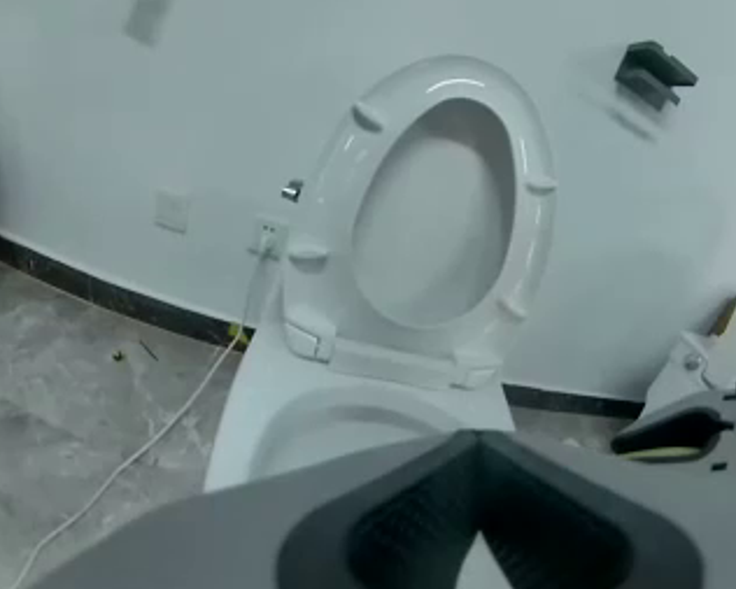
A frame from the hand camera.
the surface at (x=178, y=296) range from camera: 96.8 centimeters
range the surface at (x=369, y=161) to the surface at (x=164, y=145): 63.0 centimeters
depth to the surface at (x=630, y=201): 73.9 centimeters
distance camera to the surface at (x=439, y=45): 63.2 centimeters
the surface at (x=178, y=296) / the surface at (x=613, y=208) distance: 119.8 centimeters
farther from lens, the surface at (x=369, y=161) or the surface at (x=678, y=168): the surface at (x=678, y=168)
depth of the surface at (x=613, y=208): 75.3 centimeters
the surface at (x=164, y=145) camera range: 78.3 centimeters
